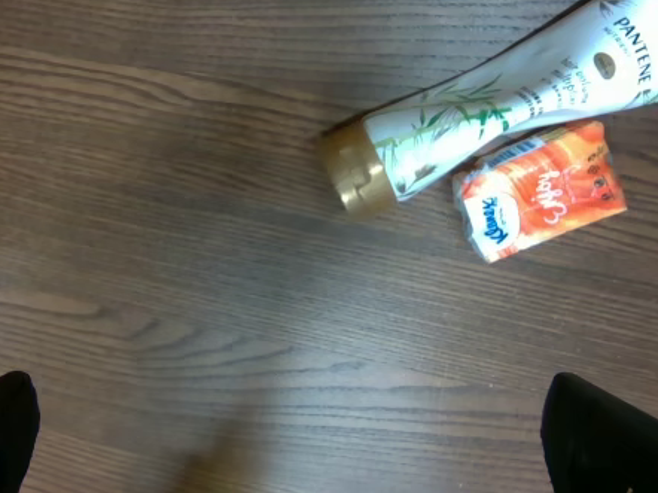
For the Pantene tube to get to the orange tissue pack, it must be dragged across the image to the left.
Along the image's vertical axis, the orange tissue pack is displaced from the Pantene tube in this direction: down.
